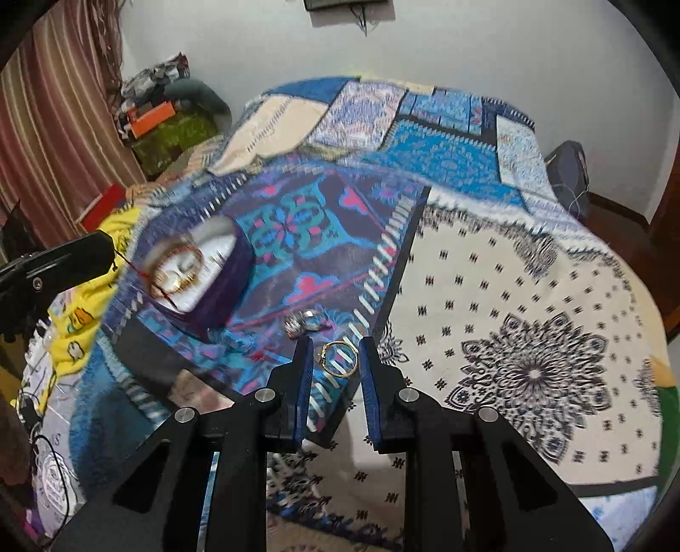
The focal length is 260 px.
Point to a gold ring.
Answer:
(340, 359)

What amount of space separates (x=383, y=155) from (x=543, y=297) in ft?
1.106

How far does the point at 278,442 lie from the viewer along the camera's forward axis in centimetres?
6.4

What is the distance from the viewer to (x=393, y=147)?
0.449 metres

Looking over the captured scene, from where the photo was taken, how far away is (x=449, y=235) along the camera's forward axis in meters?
0.188

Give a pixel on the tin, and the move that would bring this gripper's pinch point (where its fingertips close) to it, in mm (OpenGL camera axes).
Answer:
(200,272), offset (-105, 43, -61)

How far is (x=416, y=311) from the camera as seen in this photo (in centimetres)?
17.4

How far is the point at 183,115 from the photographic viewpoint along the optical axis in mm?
1186

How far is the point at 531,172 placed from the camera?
0.370 meters

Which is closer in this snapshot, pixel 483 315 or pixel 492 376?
pixel 492 376

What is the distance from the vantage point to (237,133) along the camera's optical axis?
51.2 centimetres

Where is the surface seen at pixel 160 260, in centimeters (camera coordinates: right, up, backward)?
(-15.9, 1.9, -20.6)

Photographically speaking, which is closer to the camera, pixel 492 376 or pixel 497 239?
pixel 492 376

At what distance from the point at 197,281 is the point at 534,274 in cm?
26.4

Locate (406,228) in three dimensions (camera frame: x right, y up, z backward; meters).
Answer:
(0.060, 0.041, -0.200)

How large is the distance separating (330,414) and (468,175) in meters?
0.406

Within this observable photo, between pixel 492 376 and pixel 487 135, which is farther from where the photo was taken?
pixel 487 135

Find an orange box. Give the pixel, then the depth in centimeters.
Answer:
(151, 117), 101.3 centimeters

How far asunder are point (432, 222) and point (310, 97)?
1.861 ft

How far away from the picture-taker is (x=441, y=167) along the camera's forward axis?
38.3 cm
